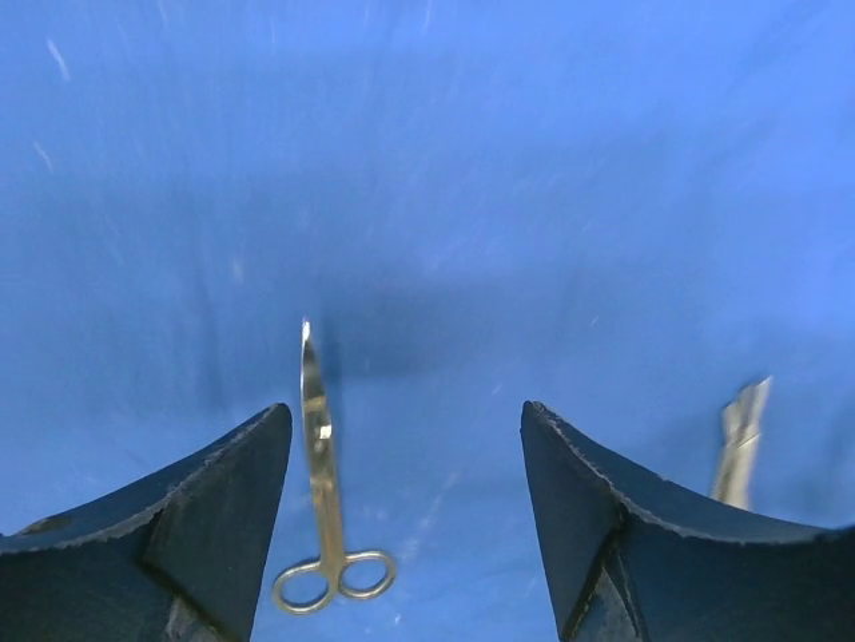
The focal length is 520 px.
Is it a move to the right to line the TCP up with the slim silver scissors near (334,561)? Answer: No
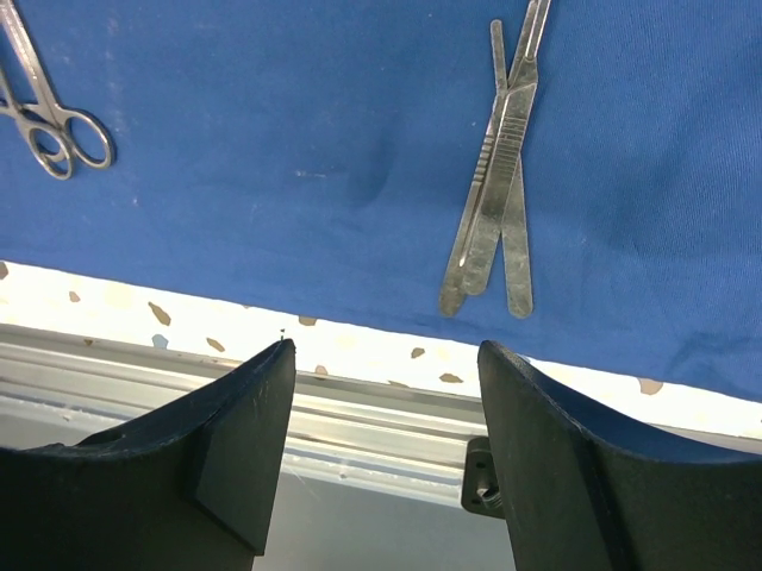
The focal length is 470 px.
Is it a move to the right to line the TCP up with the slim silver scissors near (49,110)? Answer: No
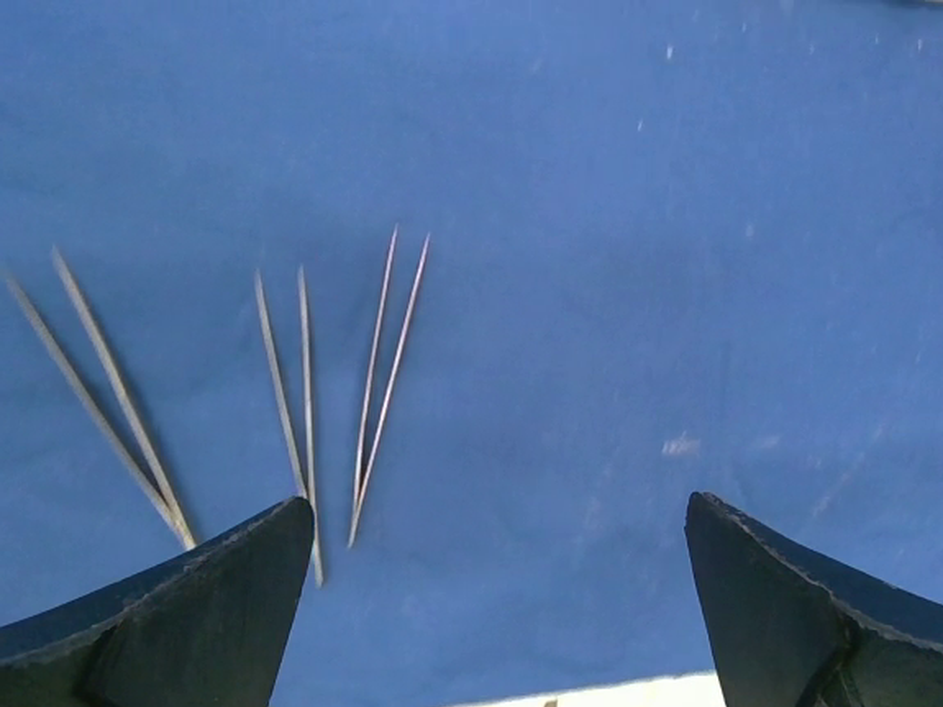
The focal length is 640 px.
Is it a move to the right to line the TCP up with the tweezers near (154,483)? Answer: No
